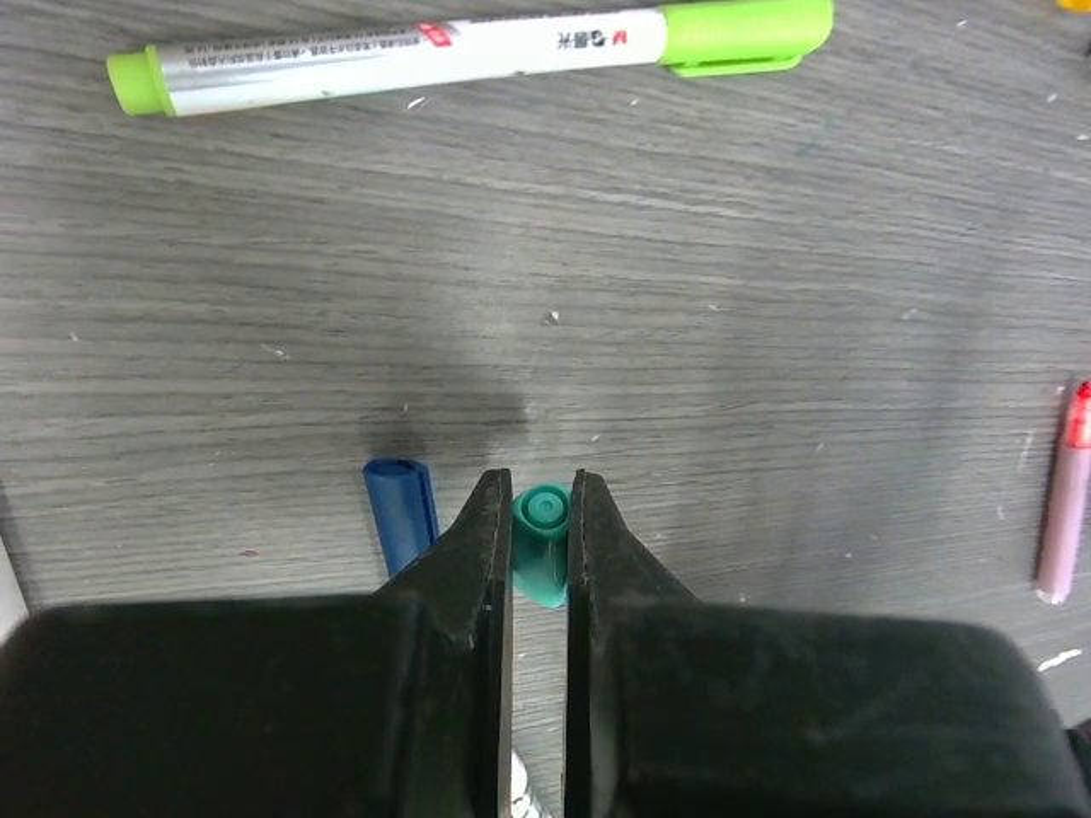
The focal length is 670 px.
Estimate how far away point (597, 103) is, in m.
0.143
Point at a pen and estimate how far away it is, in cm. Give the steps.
Position in the image: (728, 34)
Edge pixels: (112, 83), (831, 29)
Size in pixels = sqrt((831 - 112)^2 + (83 - 29)^2) = 721 px
True size ≈ 14.0 cm
Distance from the camera = focal length * true size / size in pixels = 670 * 14.0 / 721 = 13.0 cm
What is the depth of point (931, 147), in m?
0.181
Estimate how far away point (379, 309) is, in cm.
14.1
